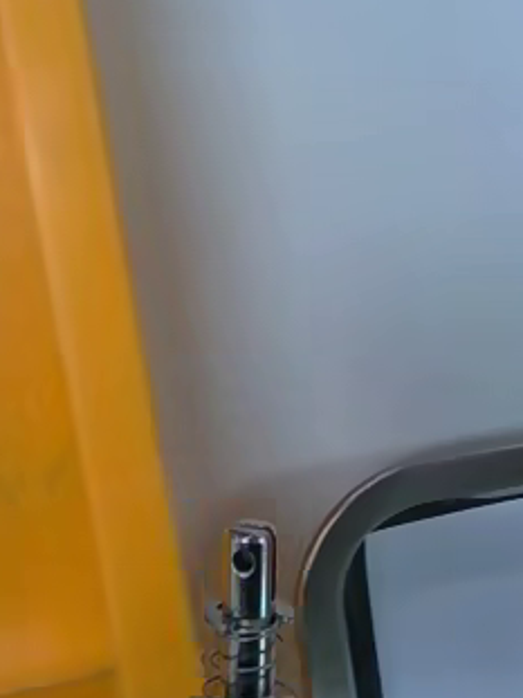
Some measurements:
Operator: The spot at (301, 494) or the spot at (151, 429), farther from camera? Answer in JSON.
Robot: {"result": "spot at (301, 494)"}
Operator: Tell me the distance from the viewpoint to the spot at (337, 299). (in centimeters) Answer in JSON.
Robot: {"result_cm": 25.3}
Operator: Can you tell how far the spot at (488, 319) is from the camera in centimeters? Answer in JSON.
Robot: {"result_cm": 26.0}
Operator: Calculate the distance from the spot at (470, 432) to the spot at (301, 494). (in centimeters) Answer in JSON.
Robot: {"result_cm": 5.3}
